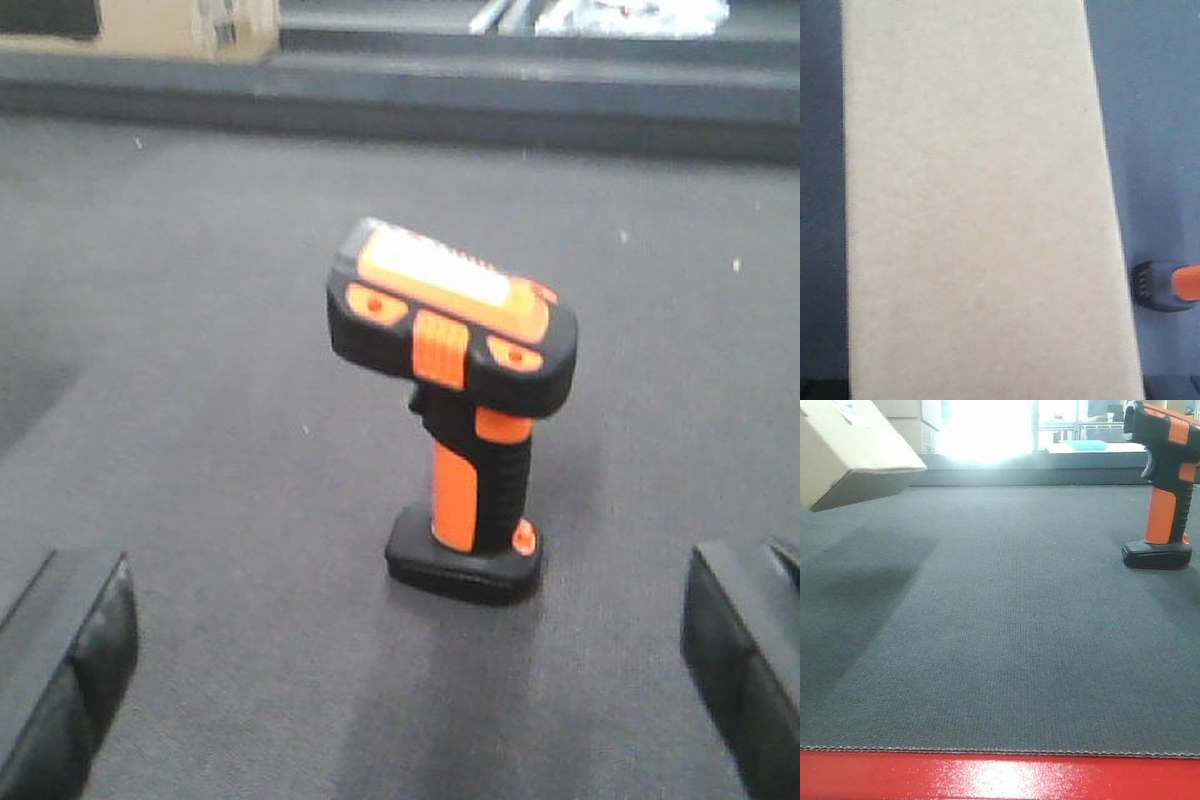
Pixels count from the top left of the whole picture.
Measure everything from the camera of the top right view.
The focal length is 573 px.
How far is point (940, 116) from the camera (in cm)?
9.4
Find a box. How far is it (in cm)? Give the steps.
Position in the image: (984, 290)
Endpoints: (849, 284), (1125, 272)
Size in pixels = sqrt((1125 - 849)^2 + (284 - 272)^2) = 276 px
True size: about 4.3 cm
Depth = focal length * true size / size in pixels = 573 * 4.3 / 276 = 8.9 cm
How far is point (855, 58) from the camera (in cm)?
9.7
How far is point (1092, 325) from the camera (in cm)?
8.6
